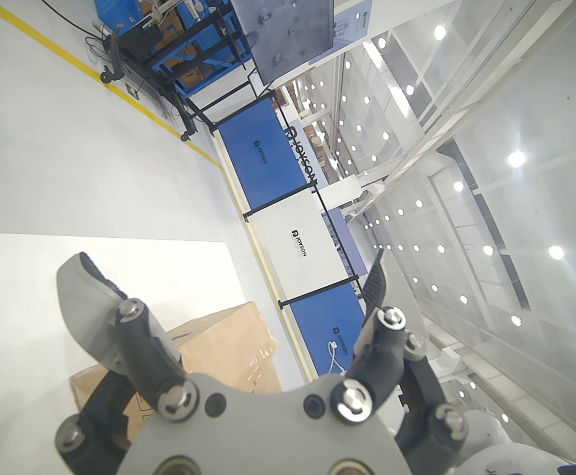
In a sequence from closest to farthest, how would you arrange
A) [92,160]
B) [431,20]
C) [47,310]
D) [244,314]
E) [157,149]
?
[47,310] < [244,314] < [92,160] < [157,149] < [431,20]

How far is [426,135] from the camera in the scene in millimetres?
4655

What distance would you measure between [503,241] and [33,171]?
6.278 meters

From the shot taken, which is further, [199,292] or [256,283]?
[256,283]

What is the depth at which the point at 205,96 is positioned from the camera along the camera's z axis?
110.85 inches

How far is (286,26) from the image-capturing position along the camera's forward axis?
1.670 meters

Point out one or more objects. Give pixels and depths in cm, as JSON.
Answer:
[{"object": "white tabletop", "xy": [43, 282], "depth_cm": 26.0}, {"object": "box", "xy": [227, 340], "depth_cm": 35.1}]

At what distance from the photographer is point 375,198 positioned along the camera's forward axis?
22.652 ft

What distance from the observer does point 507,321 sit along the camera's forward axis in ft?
16.174

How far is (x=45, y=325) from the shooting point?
0.243m

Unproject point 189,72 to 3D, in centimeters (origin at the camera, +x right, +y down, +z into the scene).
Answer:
(-107.1, -181.9, 242.0)

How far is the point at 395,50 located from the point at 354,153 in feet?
9.144

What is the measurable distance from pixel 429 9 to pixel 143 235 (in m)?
3.842

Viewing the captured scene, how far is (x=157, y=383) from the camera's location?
0.061 m

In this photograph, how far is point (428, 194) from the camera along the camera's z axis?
18.860 feet

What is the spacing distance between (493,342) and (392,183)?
4.534 meters

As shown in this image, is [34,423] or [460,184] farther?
[460,184]

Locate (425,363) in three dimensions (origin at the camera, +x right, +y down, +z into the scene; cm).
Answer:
(4.8, 4.4, 8.2)
